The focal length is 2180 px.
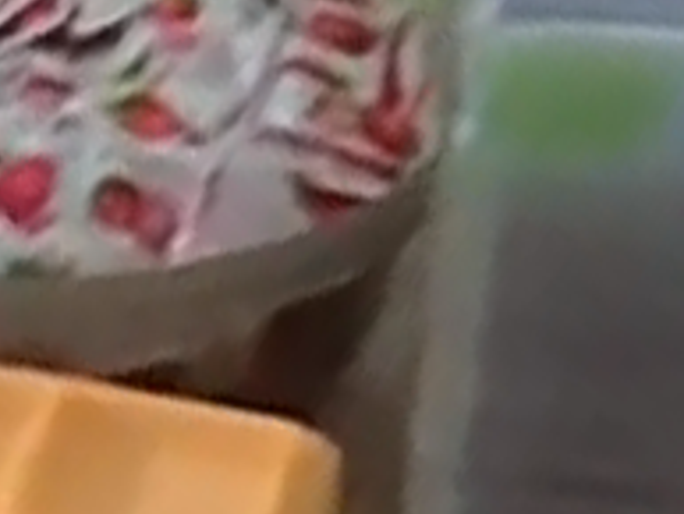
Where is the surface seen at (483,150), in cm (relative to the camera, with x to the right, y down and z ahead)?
(2.8, -2.1, 42.4)

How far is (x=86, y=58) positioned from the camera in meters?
0.695

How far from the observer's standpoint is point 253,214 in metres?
0.593

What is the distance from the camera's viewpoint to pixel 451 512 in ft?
1.564

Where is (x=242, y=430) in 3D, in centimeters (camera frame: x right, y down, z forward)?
(-2.3, 4.0, 50.1)

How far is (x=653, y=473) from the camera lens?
0.463 metres

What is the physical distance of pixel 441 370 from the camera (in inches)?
17.82

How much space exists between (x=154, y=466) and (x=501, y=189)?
0.121 metres

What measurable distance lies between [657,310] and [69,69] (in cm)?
30.7

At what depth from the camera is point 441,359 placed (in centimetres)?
45.1

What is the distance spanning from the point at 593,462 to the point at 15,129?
0.245m

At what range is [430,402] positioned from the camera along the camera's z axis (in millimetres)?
459

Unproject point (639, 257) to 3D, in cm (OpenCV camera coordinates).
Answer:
(5.8, 0.0, 42.3)

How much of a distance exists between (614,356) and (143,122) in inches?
9.28

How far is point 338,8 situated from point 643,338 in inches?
11.00

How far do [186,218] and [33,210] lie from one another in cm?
4.2

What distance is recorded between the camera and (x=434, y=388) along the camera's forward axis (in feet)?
1.495

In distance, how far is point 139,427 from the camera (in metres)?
0.500
